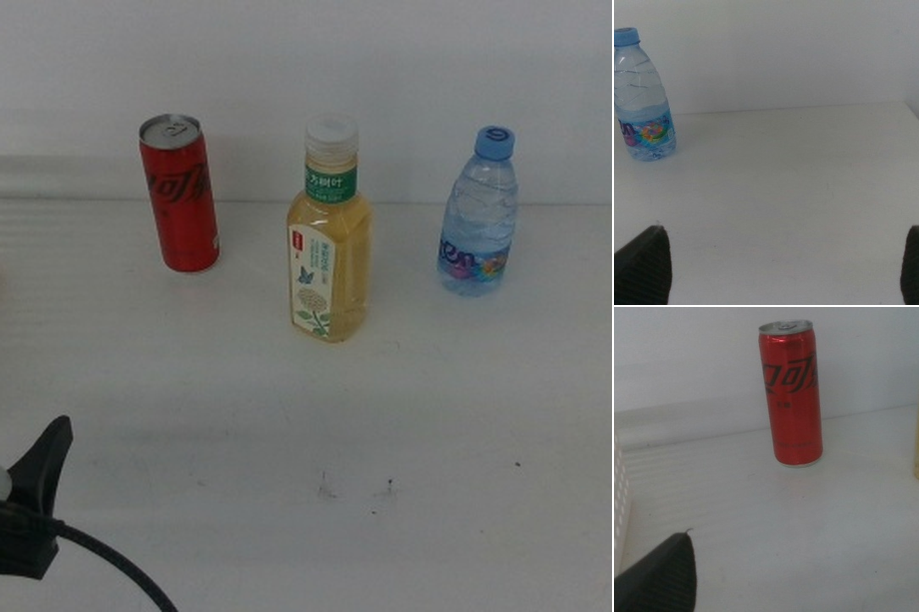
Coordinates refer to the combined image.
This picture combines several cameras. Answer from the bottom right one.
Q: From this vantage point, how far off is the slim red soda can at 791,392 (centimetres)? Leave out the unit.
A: 37.1
